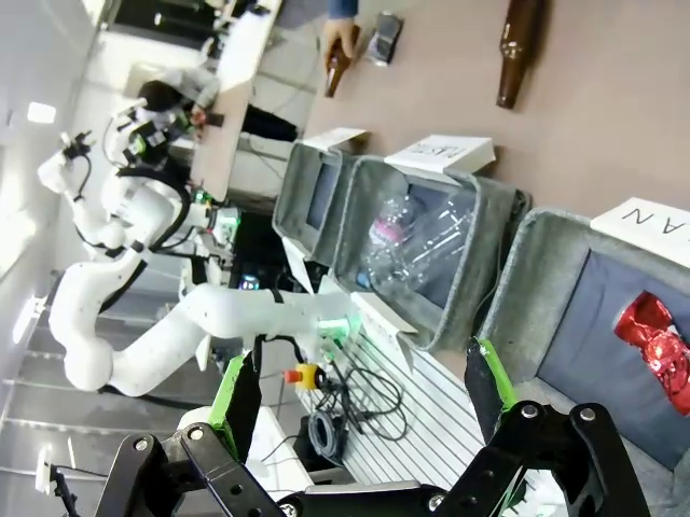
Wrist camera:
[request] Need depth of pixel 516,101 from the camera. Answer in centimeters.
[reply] 47.9 cm, roughly.
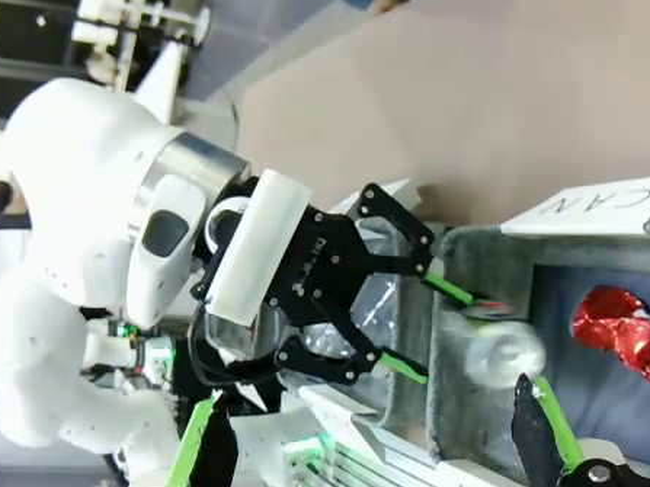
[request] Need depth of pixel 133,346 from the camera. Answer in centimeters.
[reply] 199.8 cm, roughly.
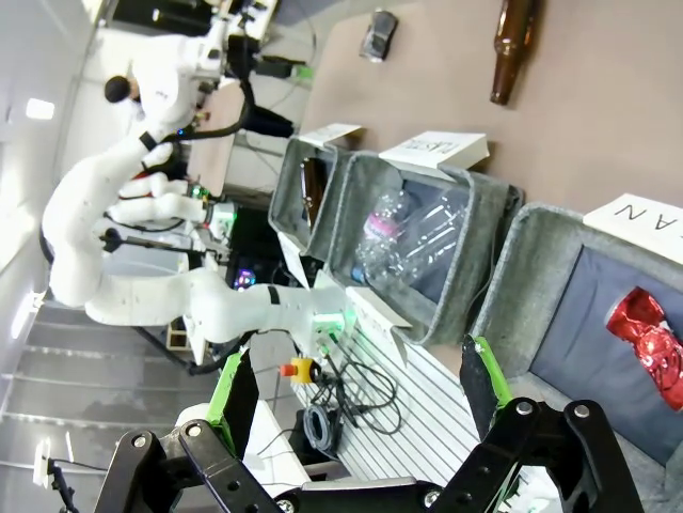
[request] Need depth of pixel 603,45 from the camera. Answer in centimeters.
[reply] 34.7 cm, roughly.
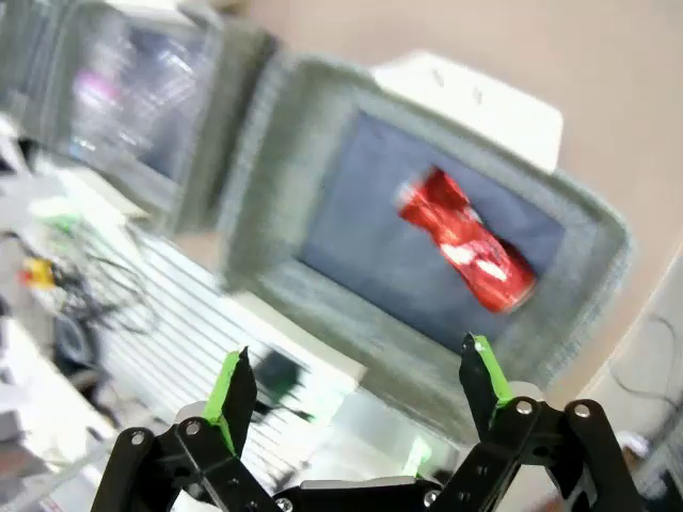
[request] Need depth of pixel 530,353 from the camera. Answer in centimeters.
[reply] 30.3 cm, roughly.
